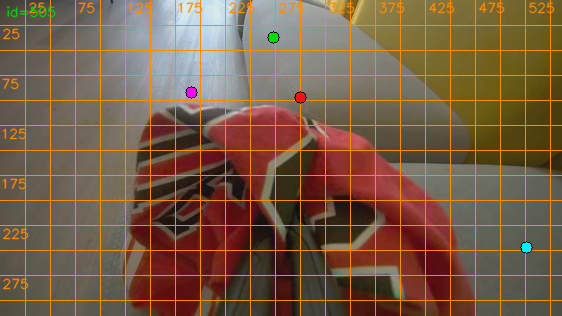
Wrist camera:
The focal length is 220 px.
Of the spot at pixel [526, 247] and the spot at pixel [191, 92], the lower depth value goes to the spot at pixel [526, 247].
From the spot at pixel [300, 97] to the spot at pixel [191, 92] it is 0.70 metres.
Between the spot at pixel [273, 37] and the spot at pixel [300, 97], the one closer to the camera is the spot at pixel [300, 97].
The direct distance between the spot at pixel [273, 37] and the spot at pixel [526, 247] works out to 0.80 metres.
